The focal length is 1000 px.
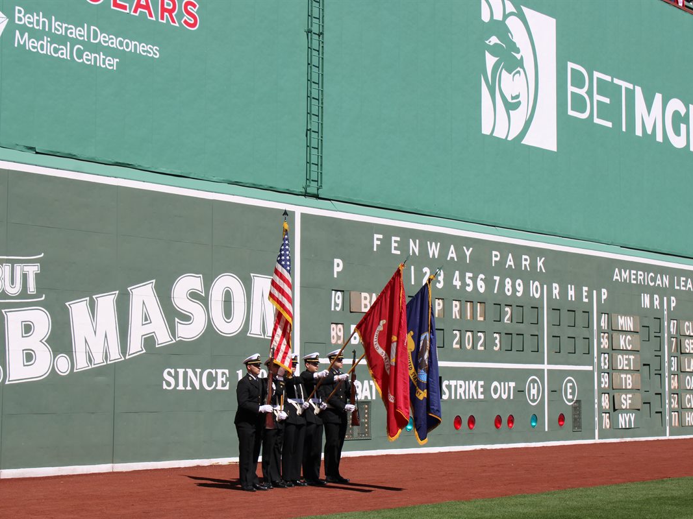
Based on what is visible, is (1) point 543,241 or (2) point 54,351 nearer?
(2) point 54,351

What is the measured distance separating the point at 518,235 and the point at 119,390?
1195 cm

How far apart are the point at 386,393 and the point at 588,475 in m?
4.44

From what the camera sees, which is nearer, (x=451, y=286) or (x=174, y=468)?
(x=174, y=468)

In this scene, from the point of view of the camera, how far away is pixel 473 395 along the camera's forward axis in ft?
73.5

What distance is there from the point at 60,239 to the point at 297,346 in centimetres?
513

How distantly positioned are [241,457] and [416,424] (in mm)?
2805

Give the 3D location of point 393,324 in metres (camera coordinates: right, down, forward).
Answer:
(0.72, 0.99, 15.28)

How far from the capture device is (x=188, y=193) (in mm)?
17934

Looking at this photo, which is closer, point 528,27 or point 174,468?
point 174,468

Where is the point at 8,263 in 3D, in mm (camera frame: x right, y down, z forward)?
(-5249, 55, 15497)

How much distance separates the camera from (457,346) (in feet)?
72.3

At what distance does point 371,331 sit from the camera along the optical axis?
1556cm

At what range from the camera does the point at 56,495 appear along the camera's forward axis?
13.5 meters

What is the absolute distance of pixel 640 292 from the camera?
27729mm

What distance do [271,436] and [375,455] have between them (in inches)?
232

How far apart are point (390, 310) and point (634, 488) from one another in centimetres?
450

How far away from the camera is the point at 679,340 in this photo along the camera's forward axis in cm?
2865

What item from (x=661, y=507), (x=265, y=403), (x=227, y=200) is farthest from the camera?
(x=227, y=200)

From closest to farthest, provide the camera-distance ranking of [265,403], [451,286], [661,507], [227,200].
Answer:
[661,507] < [265,403] < [227,200] < [451,286]

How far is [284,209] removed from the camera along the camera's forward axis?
19.4 meters

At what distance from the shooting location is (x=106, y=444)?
16.4 meters

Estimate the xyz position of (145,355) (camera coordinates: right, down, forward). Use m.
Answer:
(-3.41, 1.63, 17.02)
